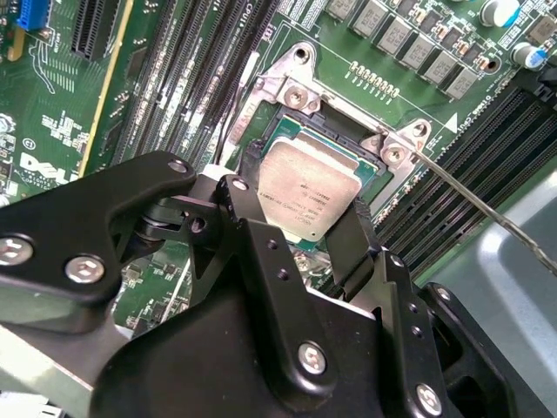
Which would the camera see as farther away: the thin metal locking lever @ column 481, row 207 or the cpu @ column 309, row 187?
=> the cpu
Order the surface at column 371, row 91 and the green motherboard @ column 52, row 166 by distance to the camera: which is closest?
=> the surface at column 371, row 91
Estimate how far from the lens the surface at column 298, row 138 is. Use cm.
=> approximately 13.6 centimeters
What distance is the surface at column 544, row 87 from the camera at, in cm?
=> approximately 11.5 centimeters
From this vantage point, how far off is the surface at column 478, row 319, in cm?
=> approximately 15.1 centimeters
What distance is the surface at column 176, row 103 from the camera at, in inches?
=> approximately 5.2 inches
